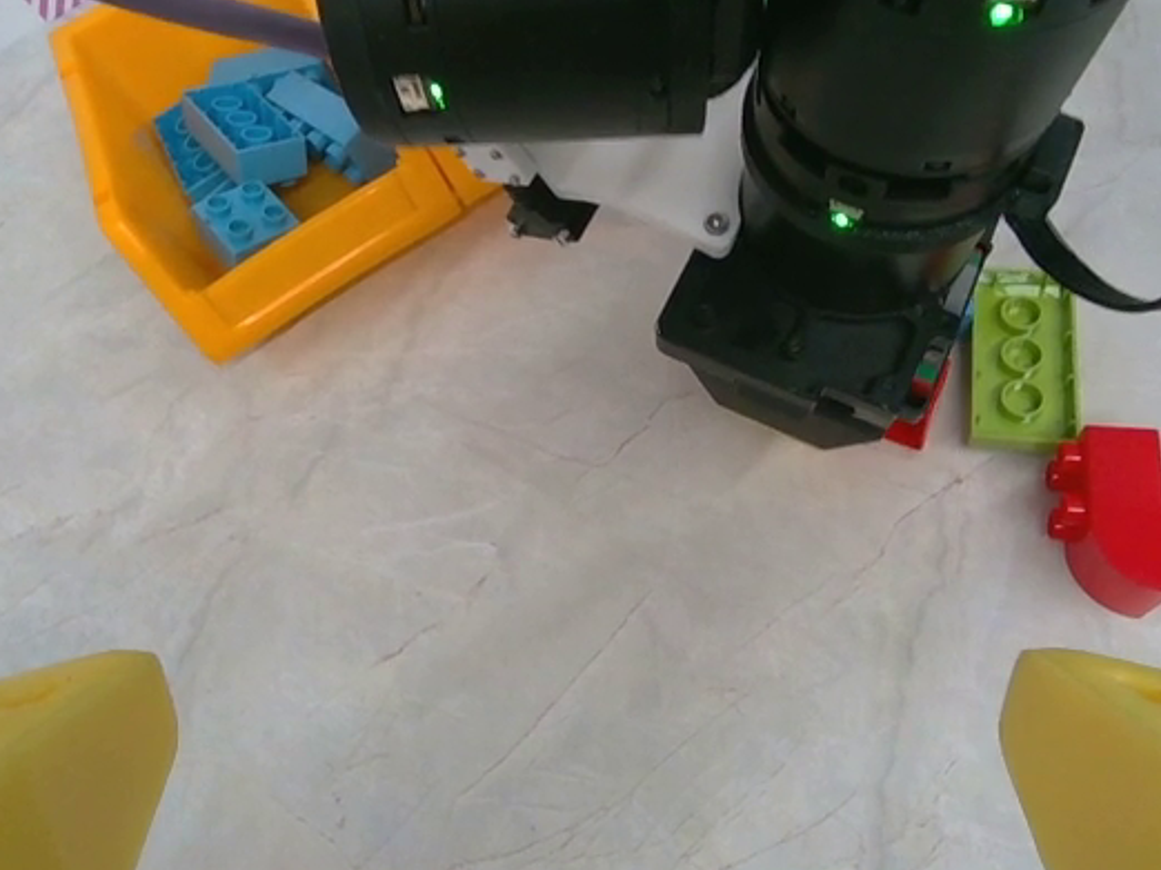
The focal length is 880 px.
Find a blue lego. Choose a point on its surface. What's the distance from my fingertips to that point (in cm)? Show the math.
Where the fingertips would meet: at (586, 698), depth ≈ 9.3 cm
Blue lego: at (243, 219), depth ≈ 36.6 cm
Forward = object depth - fingertip depth = 36.6 - 9.3 = 27.3 cm
Right of the fingertips ≈ -14.2 cm
Down from the fingertips ≈ -9.8 cm
Distance = √(forward² + right² + down²) = √(27.3² + (-14.2)² + (-9.8)²) = 32.3 cm
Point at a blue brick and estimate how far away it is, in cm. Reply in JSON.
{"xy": [199, 174], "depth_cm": 40.6}
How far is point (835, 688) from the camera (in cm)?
26.5
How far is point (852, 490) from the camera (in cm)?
29.2
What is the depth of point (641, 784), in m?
0.266
